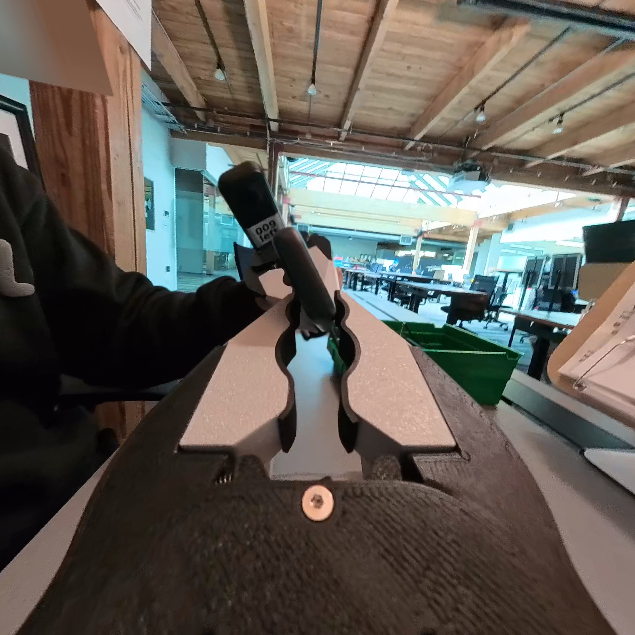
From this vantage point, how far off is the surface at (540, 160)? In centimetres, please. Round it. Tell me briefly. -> The surface at (540, 160) is at a depth of 477cm.
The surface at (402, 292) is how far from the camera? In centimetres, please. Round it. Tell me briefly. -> From where the picture was taken, the surface at (402, 292) is about 499cm away.
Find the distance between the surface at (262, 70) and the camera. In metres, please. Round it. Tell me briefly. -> In camera coordinates, the surface at (262, 70) has a depth of 3.28m.
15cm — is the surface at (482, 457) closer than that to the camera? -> yes
